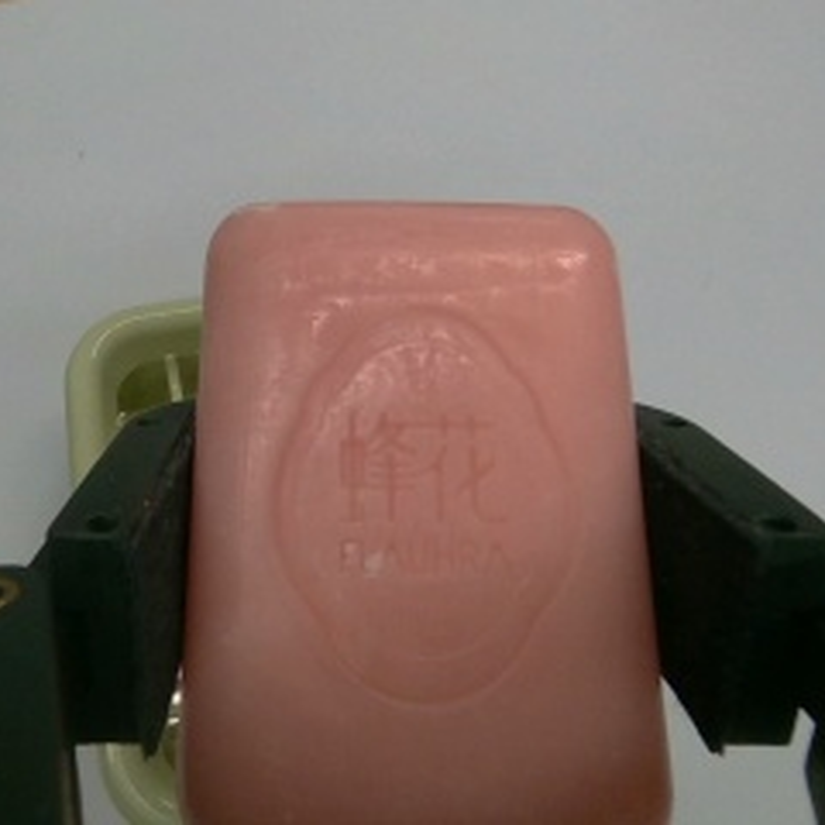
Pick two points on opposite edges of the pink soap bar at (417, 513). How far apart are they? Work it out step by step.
True size: about 4.8 cm
Edges: (194, 513), (637, 513)
Size in the image = 637 - 194 = 443 px
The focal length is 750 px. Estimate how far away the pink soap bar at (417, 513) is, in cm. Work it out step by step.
Distance = focal length * true size / size in the image = 750 * 4.8 / 443 = 8.1 cm
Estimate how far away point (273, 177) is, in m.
0.253
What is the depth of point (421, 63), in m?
0.283
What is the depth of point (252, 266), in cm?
8.4
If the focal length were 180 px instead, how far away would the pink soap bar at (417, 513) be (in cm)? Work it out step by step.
Distance = focal length * true size / size in the image = 180 * 4.8 / 443 = 2.0 cm
